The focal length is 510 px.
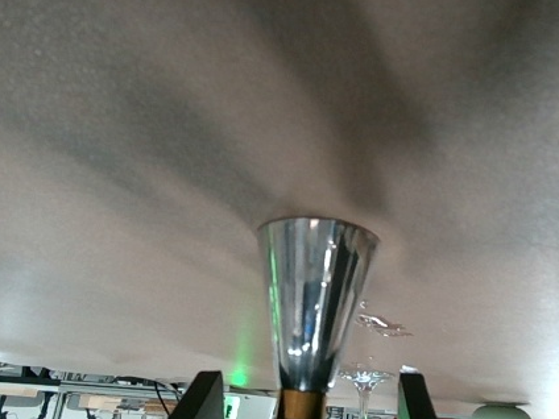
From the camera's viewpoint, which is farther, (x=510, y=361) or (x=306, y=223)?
(x=510, y=361)

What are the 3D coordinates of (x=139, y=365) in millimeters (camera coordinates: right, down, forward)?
(-192, 217, 727)

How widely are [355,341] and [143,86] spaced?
0.293 metres

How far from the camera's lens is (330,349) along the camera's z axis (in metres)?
0.155

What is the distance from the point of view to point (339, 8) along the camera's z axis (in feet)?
0.241

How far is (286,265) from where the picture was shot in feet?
0.513

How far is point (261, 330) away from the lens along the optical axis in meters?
0.352

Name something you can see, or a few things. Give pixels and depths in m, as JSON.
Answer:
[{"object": "metal cup", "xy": [314, 297], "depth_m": 0.154}]

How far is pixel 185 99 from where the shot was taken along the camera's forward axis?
10.0 cm

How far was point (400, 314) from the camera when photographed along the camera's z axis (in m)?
0.257

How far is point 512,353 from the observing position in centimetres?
34.3

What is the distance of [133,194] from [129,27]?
0.232 ft

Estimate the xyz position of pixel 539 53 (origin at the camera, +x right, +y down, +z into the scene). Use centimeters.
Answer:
(4.0, -2.4, 7.5)

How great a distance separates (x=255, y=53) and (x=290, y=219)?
72mm

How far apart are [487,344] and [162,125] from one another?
0.283 m

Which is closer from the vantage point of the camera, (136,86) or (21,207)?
(136,86)

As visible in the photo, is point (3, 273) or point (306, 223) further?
point (3, 273)

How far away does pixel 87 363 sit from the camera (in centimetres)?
77.0
